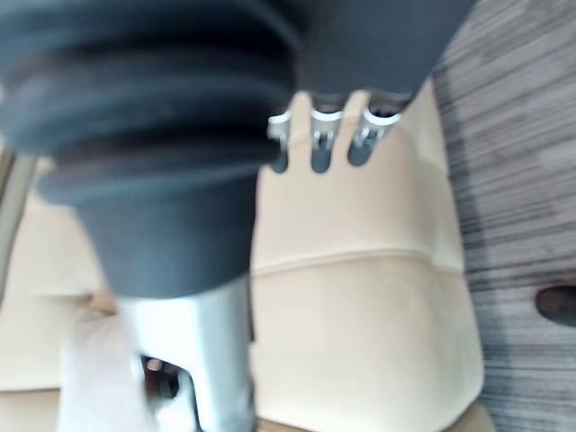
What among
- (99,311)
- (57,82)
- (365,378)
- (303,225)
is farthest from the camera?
(99,311)

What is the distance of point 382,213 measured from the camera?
30.2 cm

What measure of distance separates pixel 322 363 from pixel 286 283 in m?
0.10

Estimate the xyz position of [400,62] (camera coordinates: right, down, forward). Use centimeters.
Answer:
(3.0, -4.1, 6.9)

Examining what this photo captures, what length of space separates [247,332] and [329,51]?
0.238 ft

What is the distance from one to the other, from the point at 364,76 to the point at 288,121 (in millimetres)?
45

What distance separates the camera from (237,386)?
0.07 m

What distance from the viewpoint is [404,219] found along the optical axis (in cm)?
29.8

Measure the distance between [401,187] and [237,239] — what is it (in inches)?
11.64

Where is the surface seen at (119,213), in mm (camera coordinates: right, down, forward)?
(-32, -3, 53)

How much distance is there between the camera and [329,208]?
0.33 meters

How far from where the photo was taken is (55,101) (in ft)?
0.14

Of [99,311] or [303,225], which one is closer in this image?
[303,225]

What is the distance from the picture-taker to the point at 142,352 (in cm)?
6.7

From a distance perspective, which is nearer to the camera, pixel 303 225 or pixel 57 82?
pixel 57 82

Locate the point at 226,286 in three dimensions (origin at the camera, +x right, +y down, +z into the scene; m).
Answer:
(-0.012, 0.013, 0.061)

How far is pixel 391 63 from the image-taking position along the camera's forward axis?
0.07 meters

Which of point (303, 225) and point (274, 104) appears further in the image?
point (303, 225)

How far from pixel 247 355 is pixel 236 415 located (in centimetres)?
1.7

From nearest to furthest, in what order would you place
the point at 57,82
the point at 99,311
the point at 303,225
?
the point at 57,82 → the point at 303,225 → the point at 99,311

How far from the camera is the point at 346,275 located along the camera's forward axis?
29.4 cm

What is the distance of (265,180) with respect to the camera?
429 mm

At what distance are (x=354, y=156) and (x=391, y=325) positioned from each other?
0.19 metres
